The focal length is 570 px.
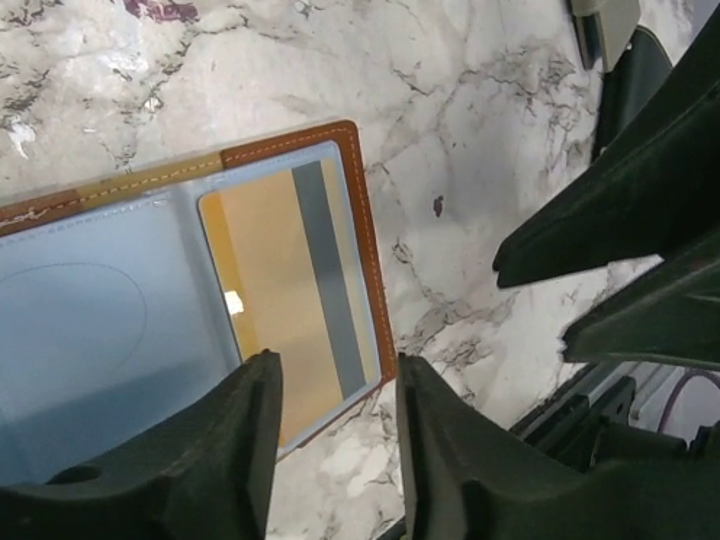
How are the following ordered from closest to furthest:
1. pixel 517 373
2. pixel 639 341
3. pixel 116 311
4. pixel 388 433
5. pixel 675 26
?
pixel 116 311 < pixel 639 341 < pixel 388 433 < pixel 517 373 < pixel 675 26

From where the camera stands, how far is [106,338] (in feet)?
0.45

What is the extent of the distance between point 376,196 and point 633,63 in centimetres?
26.6

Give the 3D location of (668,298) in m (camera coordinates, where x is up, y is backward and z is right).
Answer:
(-0.008, -0.153, 0.084)

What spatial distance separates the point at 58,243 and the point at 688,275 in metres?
0.16

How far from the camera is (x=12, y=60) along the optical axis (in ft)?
0.42

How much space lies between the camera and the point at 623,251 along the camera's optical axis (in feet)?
0.66

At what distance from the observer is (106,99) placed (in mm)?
146

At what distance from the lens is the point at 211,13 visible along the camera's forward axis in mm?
166

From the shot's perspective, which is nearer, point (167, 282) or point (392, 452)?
point (167, 282)

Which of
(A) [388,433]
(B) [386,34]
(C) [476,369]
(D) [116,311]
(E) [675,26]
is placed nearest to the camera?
(D) [116,311]

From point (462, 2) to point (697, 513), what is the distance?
268 mm

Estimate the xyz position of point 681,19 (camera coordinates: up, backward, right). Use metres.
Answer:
(0.233, -0.533, 0.299)

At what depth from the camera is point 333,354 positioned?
0.662ft

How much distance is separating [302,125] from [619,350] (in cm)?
12.3

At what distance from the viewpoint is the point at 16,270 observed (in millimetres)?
122

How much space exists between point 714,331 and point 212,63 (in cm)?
17.2

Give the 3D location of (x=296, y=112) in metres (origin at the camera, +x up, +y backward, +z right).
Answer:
(0.053, -0.193, -0.021)

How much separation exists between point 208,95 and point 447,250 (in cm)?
13.9

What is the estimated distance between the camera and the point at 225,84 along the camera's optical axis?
0.17 metres

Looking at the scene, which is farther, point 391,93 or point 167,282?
point 391,93

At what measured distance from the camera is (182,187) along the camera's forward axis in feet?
0.52

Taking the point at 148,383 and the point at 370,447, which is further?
the point at 370,447
